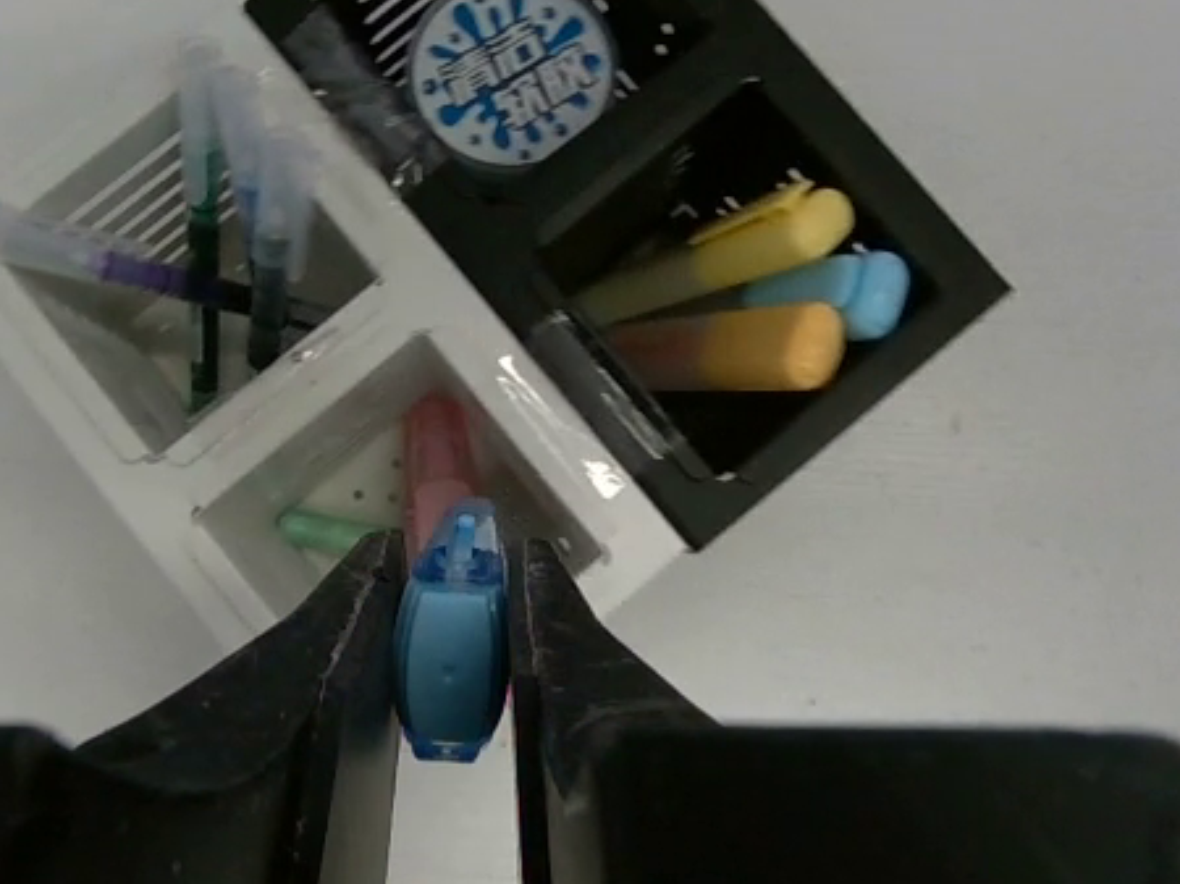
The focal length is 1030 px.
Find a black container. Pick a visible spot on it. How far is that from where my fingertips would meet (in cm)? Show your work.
Where the fingertips would meet: pixel (459, 558), depth ≈ 14.9 cm
Black container: pixel (722, 116), depth ≈ 27.7 cm
Ahead = object depth - fingertip depth = 27.7 - 14.9 = 12.8 cm
Right of the fingertips ≈ 6.6 cm
Down from the fingertips ≈ -10.4 cm
Distance = √(ahead² + right² + down²) = √(12.8² + 6.6² + (-10.4)²) = 17.8 cm
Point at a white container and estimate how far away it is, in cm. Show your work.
Pixel: (302, 434)
Edges: (136, 532), (457, 271)
Size in pixels = √((457 - 136)² + (532 - 271)²) = 414 px
Real size ≈ 10.5 cm
Distance from the camera = focal length · real size / size in pixels = 1030 · 10.5 / 414 = 26.1 cm
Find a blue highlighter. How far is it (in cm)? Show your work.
Pixel: (869, 287)
Edges: (738, 296), (905, 296)
Size in pixels = 905 - 738 = 167 px
Real size ≈ 4.5 cm
Distance from the camera = focal length · real size / size in pixels = 1030 · 4.5 / 167 = 27.8 cm
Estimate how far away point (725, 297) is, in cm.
29.7
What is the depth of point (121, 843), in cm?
3.8
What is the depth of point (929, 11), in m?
0.404
